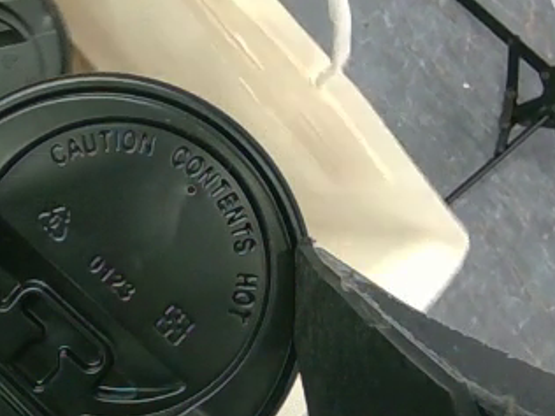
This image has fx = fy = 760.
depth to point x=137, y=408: 14 centimetres
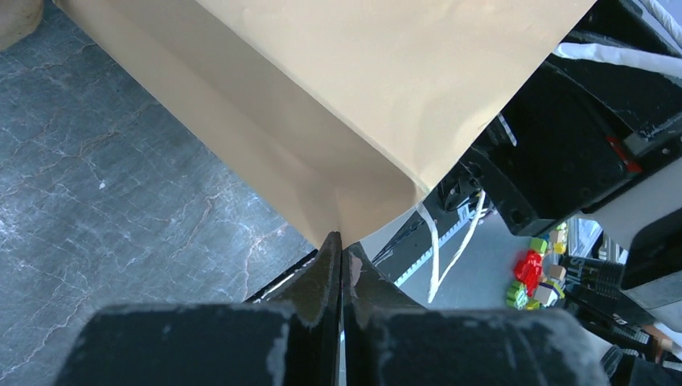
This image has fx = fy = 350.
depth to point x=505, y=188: 18 centimetres
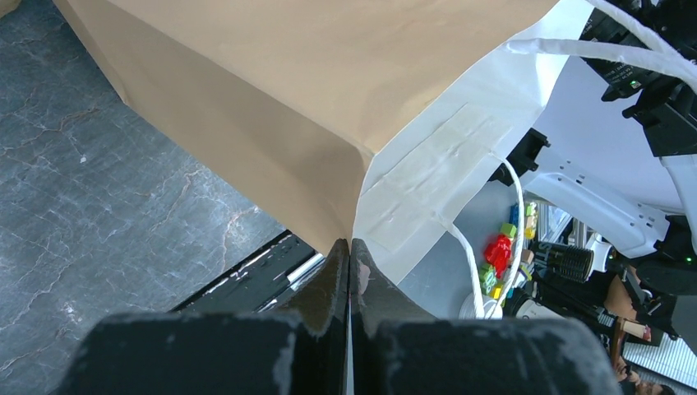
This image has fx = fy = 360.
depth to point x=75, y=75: 27 centimetres
